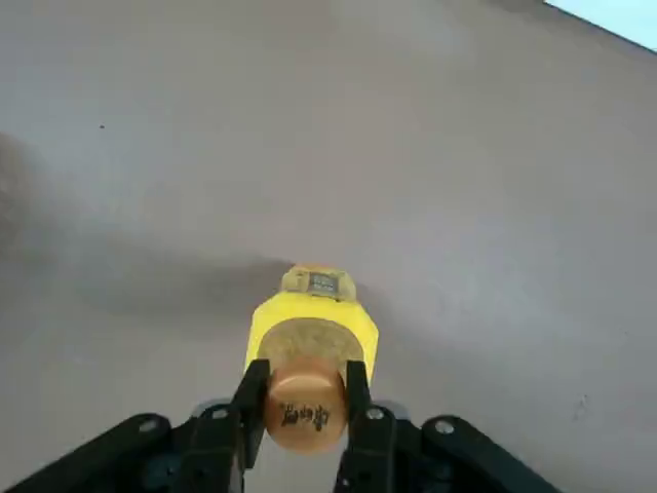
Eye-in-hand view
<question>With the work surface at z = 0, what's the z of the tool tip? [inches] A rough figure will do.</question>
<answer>9 inches</answer>
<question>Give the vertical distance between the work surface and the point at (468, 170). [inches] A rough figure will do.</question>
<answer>0 inches</answer>
